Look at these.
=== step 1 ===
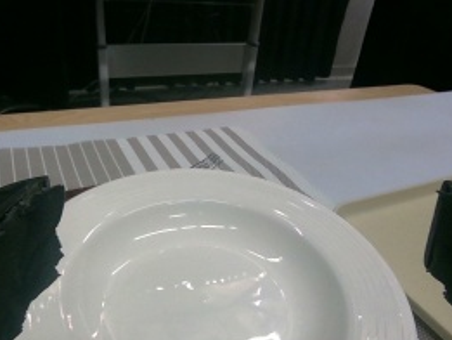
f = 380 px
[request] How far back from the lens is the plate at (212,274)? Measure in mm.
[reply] 238
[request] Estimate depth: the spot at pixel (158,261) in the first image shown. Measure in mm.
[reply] 241
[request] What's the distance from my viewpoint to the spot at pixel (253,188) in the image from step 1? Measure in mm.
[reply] 285
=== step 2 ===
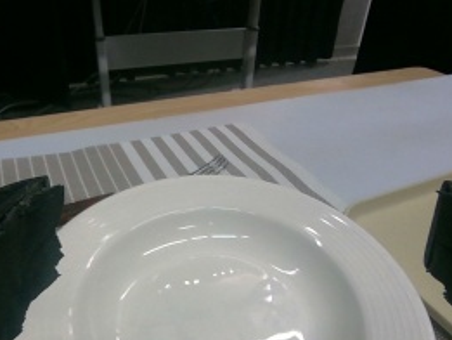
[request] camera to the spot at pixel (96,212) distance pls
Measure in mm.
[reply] 245
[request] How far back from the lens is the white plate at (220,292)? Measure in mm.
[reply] 232
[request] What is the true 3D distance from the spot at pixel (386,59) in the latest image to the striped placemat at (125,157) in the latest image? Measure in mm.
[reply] 1335
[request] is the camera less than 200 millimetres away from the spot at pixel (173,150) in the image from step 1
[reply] no
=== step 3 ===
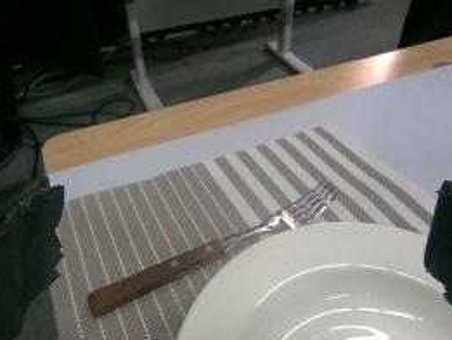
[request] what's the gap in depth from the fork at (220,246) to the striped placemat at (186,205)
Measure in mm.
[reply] 41
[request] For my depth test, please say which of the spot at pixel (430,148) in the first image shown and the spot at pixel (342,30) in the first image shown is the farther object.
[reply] spot at pixel (342,30) in the first image shown
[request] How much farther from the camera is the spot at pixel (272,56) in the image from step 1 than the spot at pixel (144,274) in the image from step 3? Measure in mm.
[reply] 2208
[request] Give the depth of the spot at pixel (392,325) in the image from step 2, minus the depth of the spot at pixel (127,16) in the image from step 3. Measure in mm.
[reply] -1291
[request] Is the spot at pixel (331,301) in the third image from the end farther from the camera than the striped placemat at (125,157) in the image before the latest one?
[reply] no
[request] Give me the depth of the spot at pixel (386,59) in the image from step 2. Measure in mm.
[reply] 1436
